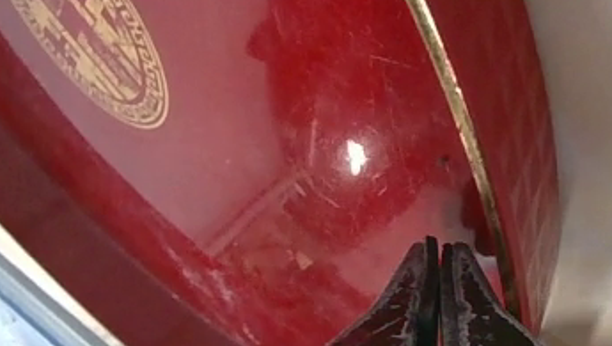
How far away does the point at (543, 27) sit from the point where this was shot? The depth is 10.4 centimetres.
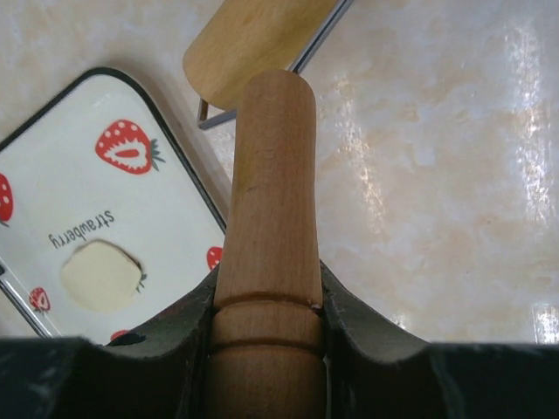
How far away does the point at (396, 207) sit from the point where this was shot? The depth is 25.7 centimetres.
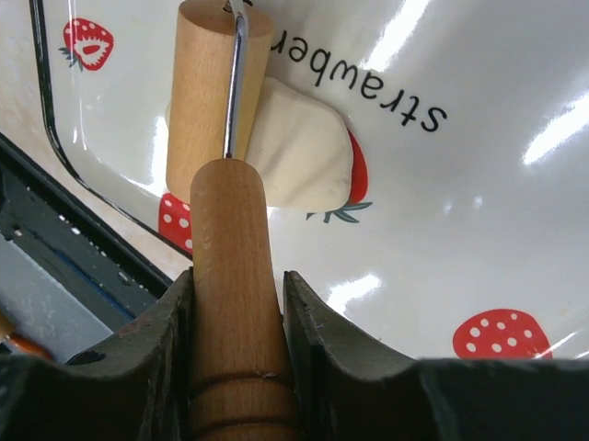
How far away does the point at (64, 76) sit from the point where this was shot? The depth is 26.0 centimetres.
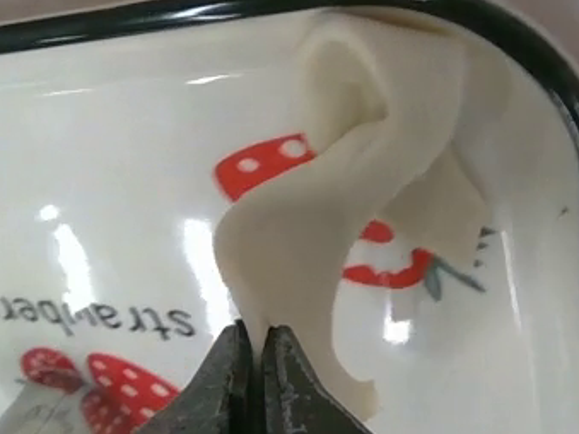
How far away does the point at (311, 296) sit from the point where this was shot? The depth is 15.3 centimetres.
